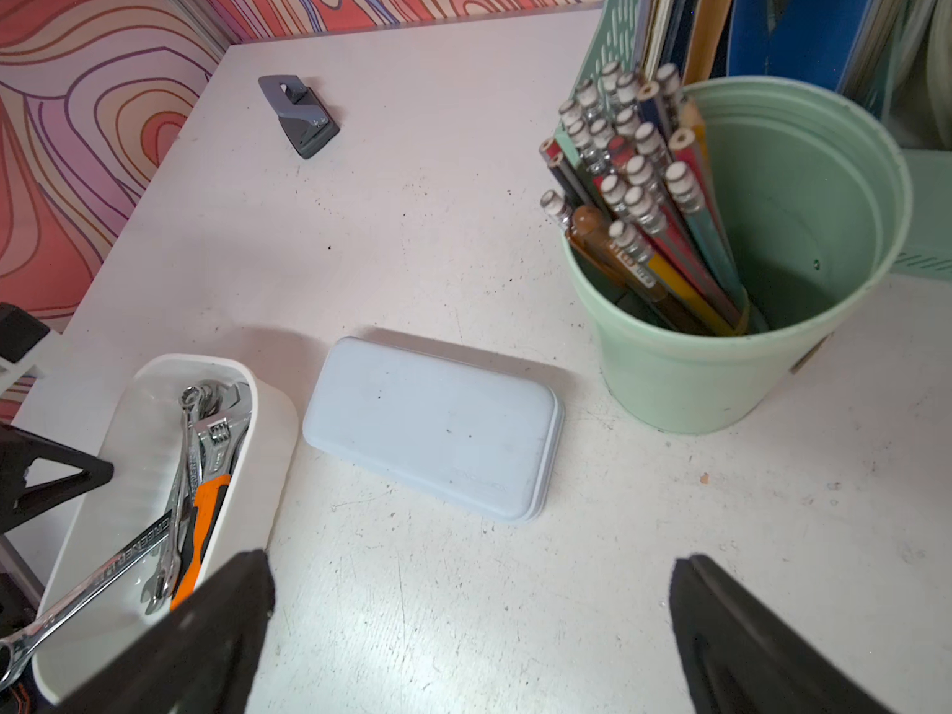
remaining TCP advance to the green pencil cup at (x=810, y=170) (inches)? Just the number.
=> 4.6
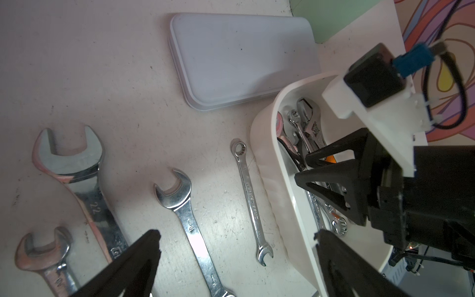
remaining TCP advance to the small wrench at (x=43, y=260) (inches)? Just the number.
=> 0.6
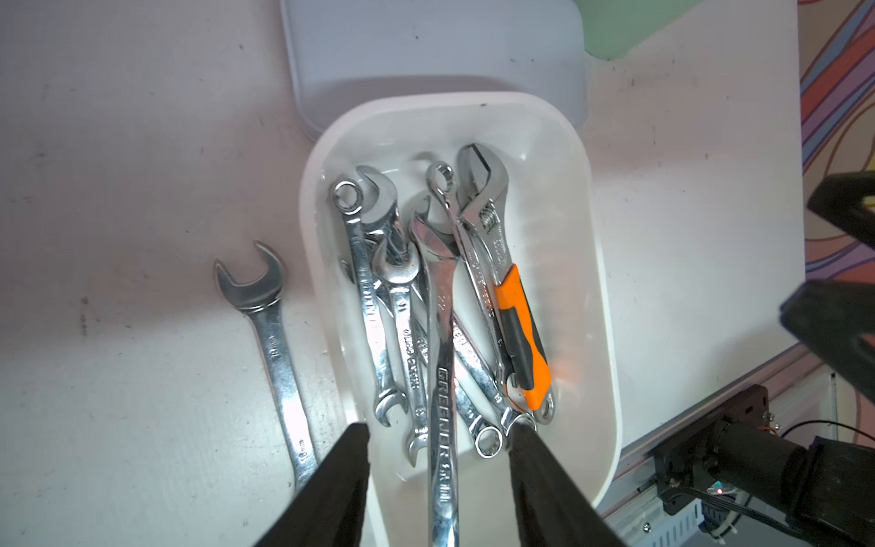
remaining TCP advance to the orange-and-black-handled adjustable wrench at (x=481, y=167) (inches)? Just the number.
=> 6.3
